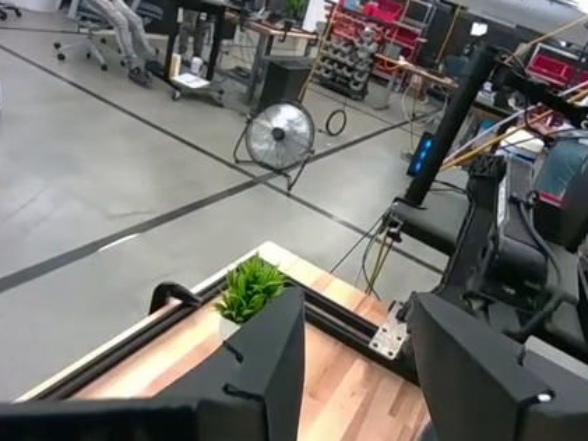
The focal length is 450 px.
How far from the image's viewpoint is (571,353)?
36.40 inches

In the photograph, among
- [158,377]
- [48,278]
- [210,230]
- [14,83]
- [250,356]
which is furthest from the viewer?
[14,83]

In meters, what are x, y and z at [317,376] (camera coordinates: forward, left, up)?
(0.729, -0.040, -0.253)

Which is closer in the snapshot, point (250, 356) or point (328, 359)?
point (250, 356)

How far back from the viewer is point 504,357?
69 millimetres

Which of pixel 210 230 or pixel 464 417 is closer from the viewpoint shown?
pixel 464 417

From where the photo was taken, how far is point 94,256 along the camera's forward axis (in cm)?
218.3

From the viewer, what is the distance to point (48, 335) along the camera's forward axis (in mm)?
1725

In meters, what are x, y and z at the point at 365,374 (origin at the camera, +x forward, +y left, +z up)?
(0.759, -0.122, -0.263)

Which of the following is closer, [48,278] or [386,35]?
[48,278]

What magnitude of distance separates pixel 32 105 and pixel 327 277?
3342 mm

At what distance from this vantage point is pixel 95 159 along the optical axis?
3014 mm

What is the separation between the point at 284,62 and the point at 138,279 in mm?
3104

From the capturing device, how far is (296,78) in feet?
14.991

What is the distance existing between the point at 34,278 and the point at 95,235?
416mm

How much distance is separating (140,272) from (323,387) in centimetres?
164.5

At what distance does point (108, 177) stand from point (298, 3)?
10.011 ft

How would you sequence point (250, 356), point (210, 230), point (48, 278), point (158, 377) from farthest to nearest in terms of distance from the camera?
point (210, 230), point (48, 278), point (158, 377), point (250, 356)

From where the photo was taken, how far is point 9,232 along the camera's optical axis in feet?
7.145

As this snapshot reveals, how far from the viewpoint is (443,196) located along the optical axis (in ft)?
3.939

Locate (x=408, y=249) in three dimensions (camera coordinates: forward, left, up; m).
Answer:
(3.180, -0.821, -0.205)

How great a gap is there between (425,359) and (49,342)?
1.902m

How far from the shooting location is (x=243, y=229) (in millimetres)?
2765
